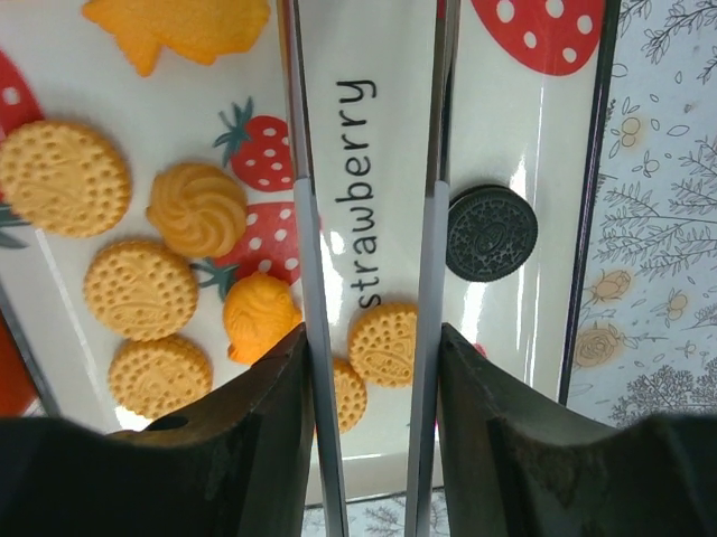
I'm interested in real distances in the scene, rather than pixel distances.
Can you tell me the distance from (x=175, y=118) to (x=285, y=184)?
50mm

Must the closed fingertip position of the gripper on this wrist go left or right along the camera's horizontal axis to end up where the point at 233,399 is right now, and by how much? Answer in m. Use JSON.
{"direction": "left", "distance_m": 0.028}

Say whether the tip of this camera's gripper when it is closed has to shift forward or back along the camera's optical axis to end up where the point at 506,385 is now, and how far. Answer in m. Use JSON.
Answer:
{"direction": "back", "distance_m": 0.055}

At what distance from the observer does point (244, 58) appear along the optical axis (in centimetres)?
19.1

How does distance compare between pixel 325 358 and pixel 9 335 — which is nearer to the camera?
pixel 325 358

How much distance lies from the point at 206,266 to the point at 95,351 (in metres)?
0.07

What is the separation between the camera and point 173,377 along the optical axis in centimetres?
23.8

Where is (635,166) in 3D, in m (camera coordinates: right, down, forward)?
(0.132, -0.049, 0.225)

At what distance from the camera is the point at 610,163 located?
8.78 inches

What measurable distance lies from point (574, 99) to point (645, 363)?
167 millimetres

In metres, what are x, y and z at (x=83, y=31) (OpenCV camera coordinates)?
(-0.102, -0.088, 0.183)

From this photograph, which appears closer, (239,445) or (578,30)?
(239,445)

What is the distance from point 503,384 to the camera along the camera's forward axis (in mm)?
94

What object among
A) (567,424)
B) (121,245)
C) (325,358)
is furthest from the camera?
(121,245)

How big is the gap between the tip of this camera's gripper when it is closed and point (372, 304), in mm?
92

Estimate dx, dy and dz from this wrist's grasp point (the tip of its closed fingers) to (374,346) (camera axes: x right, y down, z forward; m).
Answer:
(0.003, 0.019, 0.091)

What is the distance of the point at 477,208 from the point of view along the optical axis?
0.21 meters

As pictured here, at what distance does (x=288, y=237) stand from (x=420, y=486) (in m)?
0.13

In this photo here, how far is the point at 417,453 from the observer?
125 mm

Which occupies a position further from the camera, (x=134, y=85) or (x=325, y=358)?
(x=134, y=85)

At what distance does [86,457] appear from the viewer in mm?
37

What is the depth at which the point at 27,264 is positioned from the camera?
0.705 feet

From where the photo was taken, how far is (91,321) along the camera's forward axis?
231mm

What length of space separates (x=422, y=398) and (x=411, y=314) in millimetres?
110

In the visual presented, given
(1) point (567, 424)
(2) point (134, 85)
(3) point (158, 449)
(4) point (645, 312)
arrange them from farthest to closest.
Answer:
(4) point (645, 312) > (2) point (134, 85) > (1) point (567, 424) > (3) point (158, 449)

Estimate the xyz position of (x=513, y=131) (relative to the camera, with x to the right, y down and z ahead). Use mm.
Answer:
(68, -60, 211)

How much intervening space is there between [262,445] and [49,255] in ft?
0.62
